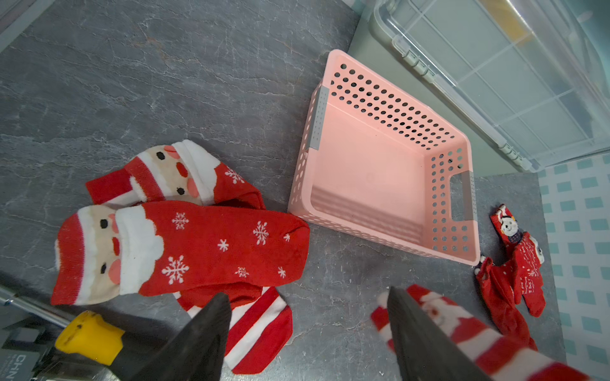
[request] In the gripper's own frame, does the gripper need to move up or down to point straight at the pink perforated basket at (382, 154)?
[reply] down
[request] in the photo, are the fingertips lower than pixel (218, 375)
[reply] no
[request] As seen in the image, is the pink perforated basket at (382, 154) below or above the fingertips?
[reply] above
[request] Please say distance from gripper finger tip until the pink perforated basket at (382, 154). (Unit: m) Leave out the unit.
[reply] 0.334
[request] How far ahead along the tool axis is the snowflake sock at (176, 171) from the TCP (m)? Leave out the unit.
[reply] 0.137
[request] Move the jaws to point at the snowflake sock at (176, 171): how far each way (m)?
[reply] 0.133 left and 0.002 up
